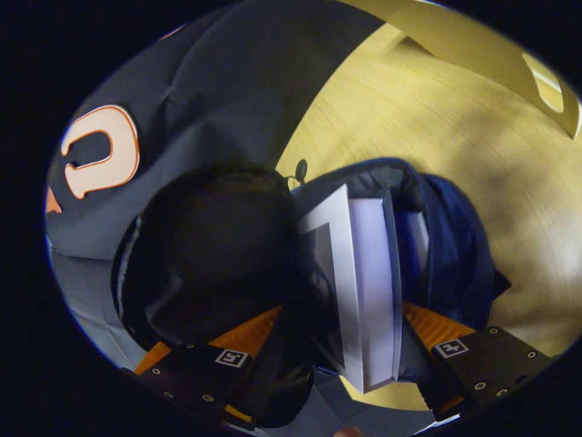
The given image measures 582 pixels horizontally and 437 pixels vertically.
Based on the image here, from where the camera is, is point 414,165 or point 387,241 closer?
point 387,241

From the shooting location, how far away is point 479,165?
4.24 inches

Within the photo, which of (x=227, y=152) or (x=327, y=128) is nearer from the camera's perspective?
(x=327, y=128)

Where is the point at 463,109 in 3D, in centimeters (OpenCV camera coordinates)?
(16.7, -13.5, 10.8)

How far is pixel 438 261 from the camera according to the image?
11.3 cm

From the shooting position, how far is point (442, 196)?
126 millimetres

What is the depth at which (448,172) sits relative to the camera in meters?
0.14

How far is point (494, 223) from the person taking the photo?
0.320 feet

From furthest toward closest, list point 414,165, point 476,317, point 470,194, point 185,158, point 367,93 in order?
point 185,158
point 367,93
point 414,165
point 470,194
point 476,317

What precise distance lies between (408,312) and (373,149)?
23.6cm

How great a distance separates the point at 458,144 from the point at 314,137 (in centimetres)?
29.8

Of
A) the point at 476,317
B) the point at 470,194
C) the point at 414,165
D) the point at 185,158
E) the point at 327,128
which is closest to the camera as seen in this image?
the point at 476,317

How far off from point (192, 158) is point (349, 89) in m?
0.38

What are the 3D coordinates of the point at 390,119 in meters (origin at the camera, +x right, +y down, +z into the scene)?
(0.125, -0.155, 0.205)

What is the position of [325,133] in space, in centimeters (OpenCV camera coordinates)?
(6.0, -19.0, 34.4)

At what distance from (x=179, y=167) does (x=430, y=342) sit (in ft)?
1.75

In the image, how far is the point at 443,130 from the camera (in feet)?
0.45

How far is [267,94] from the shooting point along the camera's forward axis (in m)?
0.33

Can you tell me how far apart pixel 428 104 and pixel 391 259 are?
0.21 m

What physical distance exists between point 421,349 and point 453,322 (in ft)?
0.12

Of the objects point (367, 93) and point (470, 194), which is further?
point (367, 93)

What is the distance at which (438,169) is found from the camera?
151 mm

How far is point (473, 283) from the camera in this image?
0.09 m
